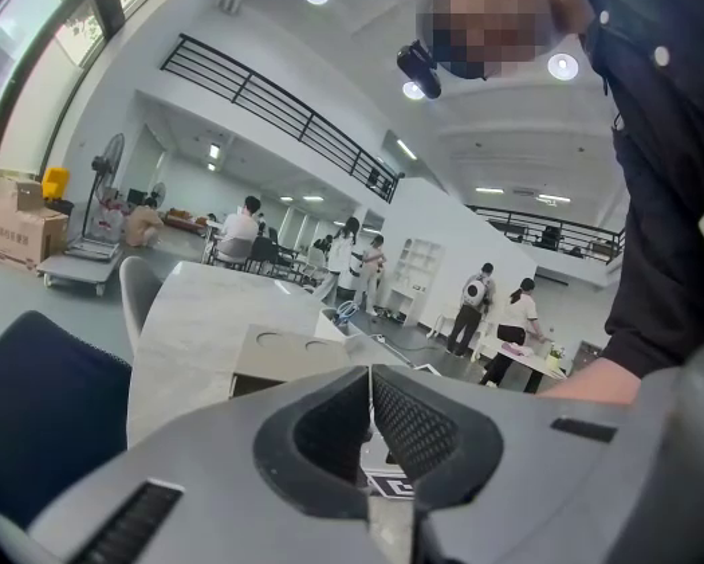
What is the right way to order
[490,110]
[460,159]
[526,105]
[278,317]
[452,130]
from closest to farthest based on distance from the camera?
[278,317] → [526,105] → [490,110] → [452,130] → [460,159]

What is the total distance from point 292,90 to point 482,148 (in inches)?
231.78

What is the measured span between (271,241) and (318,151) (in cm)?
239.3

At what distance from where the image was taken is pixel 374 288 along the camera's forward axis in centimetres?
402.8

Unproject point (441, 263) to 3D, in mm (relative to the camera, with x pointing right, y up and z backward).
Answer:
(1897, 365, -4021)

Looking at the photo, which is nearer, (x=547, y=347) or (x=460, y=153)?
(x=547, y=347)

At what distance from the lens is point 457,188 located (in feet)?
23.575

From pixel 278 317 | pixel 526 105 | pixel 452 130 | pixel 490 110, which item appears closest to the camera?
pixel 278 317

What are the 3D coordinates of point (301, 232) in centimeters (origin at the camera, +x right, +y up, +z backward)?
(-199.6, 187.9, -762.1)

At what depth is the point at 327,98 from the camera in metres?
3.492

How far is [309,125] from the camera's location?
356.0 centimetres

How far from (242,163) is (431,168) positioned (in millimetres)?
5942

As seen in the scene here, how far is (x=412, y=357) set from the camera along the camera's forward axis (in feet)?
8.424

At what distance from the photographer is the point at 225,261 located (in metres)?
2.313

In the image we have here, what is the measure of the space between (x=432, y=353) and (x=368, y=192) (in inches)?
158.10

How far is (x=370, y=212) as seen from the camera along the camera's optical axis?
5.432m

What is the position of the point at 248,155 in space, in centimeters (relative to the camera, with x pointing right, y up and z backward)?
(-251.3, 295.4, -402.7)

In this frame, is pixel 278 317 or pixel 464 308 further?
pixel 464 308

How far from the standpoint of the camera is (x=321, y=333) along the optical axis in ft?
1.959

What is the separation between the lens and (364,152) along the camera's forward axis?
176.15 inches

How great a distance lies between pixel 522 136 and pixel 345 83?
512.8cm

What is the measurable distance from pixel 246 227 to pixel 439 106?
239.36 inches

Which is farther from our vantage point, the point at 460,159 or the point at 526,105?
the point at 460,159
